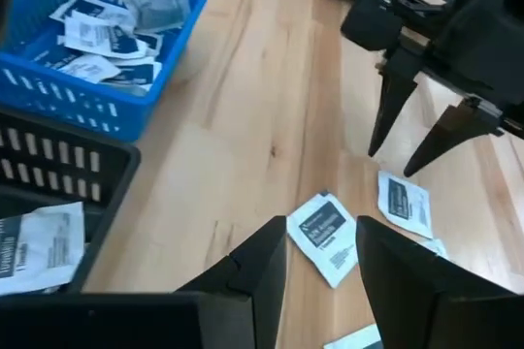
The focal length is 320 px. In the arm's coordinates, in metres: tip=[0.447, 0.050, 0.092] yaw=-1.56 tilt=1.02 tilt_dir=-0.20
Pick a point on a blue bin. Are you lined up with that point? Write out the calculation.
Blue bin: pixel (24, 85)
Spot straight below the gripper: (257, 305)
Gap right in the picture ~ -0.143 m
Gap up in the picture ~ 0.087 m
Picture right, in the arm's axes = (cos(yaw), sin(yaw)) = (cos(-1.56), sin(-1.56)) = (0.011, -1.000)
Picture up, in the arm's axes = (-sin(yaw), cos(yaw)) = (1.000, 0.011)
Move = gap right * picture right + gap up * picture up = -0.143 * (0.011, -1.000) + 0.087 * (1.000, 0.011) = (0.085, 0.144) m
Target = tip + move = (0.447, 0.050) + (0.085, 0.144) = (0.532, 0.194) m
Length of the move = sqrt(0.085**2 + 0.144**2) = 0.167 m
Lined up (within 0.02 m)? 0.167 >= 0.02, so no
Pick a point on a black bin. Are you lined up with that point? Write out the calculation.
Black bin: pixel (52, 165)
Spot straight below the gripper: (257, 305)
Gap right in the picture ~ -0.117 m
Gap up in the picture ~ 0.047 m
Picture right, in the arm's axes = (cos(yaw), sin(yaw)) = (cos(-1.56), sin(-1.56)) = (0.011, -1.000)
Picture up, in the arm's axes = (-sin(yaw), cos(yaw)) = (1.000, 0.011)
Move = gap right * picture right + gap up * picture up = -0.117 * (0.011, -1.000) + 0.047 * (1.000, 0.011) = (0.046, 0.118) m
Target = tip + move = (0.447, 0.050) + (0.046, 0.118) = (0.493, 0.168) m
Length of the move = sqrt(0.046**2 + 0.118**2) = 0.127 m
Lined up (within 0.02 m)? 0.127 >= 0.02, so no
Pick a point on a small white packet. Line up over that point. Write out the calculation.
Small white packet: pixel (93, 37)
Spot straight below the gripper: (257, 305)
Gap right in the picture ~ -0.139 m
Gap up in the picture ~ 0.163 m
Picture right, in the arm's axes = (cos(yaw), sin(yaw)) = (cos(-1.56), sin(-1.56)) = (0.011, -1.000)
Picture up, in the arm's axes = (-sin(yaw), cos(yaw)) = (1.000, 0.011)
Move = gap right * picture right + gap up * picture up = -0.139 * (0.011, -1.000) + 0.163 * (1.000, 0.011) = (0.161, 0.141) m
Target = tip + move = (0.447, 0.050) + (0.161, 0.141) = (0.608, 0.191) m
Length of the move = sqrt(0.161**2 + 0.141**2) = 0.214 m
Lined up before moving (within 0.02 m)? 0.214 >= 0.02, so no
